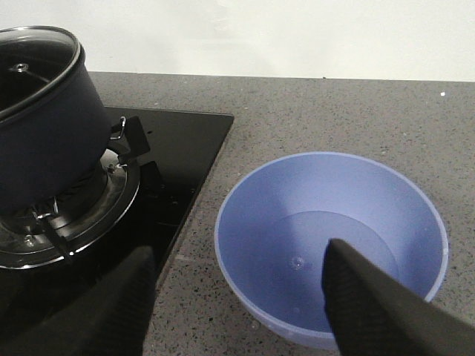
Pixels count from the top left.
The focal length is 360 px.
Is the steel-rimmed lid positioned on the right or on the left of the light blue bowl @ 304,199, as seen in the image?
Answer: Left
If the light blue bowl @ 304,199 stays put, which way does the pot @ 55,124 go to reach it, right or left?
Answer: Right
down or up in the image to keep the gripper away from the steel-rimmed lid?
Answer: Down
Starting at the light blue bowl @ 304,199 in the picture, would you move down or up to reach the steel-rimmed lid?
Answer: Up
To bring the pot @ 55,124 over to the steel-rimmed lid, does the robot need to move it down or up in the image?
Answer: Up
